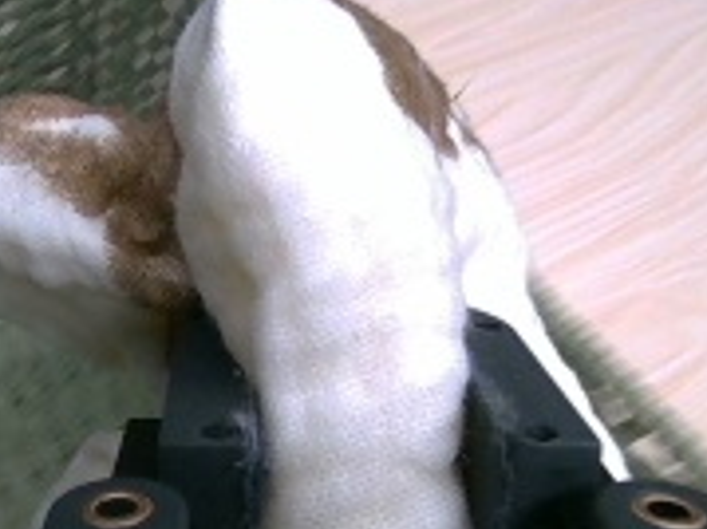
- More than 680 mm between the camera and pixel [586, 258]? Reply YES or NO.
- NO
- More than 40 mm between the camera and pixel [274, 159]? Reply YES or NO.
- YES
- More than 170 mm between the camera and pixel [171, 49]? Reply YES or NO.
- YES
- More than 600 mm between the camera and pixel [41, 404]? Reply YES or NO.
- NO
